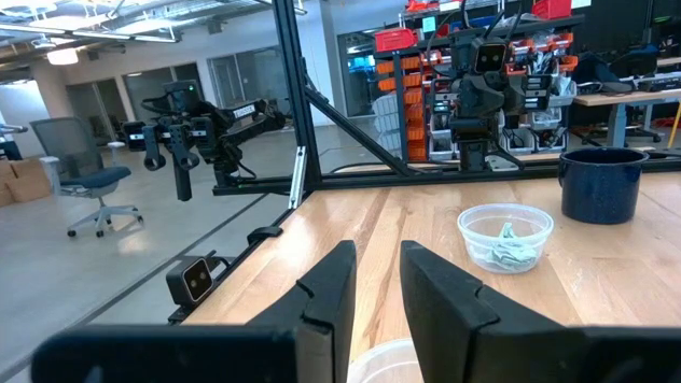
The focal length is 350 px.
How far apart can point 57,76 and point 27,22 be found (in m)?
0.80

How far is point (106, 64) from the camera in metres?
5.21

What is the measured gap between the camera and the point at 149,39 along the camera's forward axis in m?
5.12

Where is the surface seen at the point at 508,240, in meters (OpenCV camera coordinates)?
(0.180, 0.053, 0.372)

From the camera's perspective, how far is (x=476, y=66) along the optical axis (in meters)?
0.56

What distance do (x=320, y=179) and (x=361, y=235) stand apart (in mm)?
299

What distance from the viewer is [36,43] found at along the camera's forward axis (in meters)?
4.83

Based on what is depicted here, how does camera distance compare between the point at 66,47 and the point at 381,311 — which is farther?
the point at 66,47

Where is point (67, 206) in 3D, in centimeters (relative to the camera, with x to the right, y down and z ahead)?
(-338.3, 18.0, 429.9)

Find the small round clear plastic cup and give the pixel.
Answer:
(375, 365)

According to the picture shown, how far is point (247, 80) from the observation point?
211.57 inches

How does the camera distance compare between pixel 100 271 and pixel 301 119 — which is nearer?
pixel 301 119

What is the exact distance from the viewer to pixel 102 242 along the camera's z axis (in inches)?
117.33

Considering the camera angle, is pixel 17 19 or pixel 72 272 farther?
pixel 17 19

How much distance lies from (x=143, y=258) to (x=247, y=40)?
3.91 meters

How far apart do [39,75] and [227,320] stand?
6.50 metres

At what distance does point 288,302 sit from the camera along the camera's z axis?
0.07 m

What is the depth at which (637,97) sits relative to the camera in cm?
185.1
